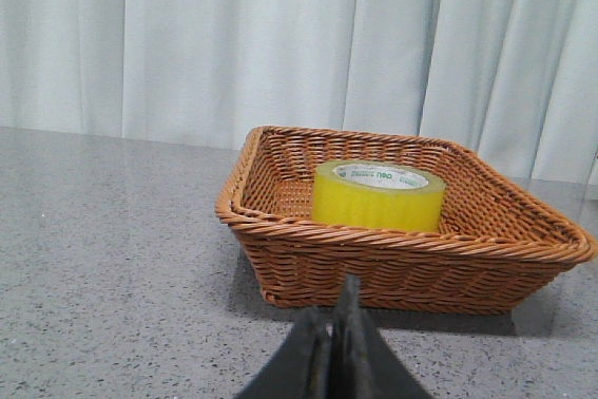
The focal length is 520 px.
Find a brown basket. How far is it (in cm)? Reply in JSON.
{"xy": [422, 262], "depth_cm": 30.8}
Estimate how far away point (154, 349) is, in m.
0.281
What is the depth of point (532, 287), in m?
0.334
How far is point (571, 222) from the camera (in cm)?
35.5
